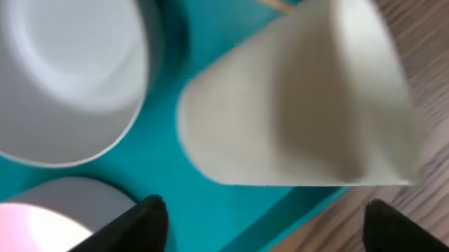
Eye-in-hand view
If the robot picked up the teal tray seen at [231, 220], would it need to carry it left or right to reach the white cup seen at [22, 231]? Return JSON.
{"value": "left"}
Determine whether a 30 millimetres forward translation of the gripper leaves the fingertips short of the point level with the white cup seen at [22, 231]. Return JSON.
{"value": true}
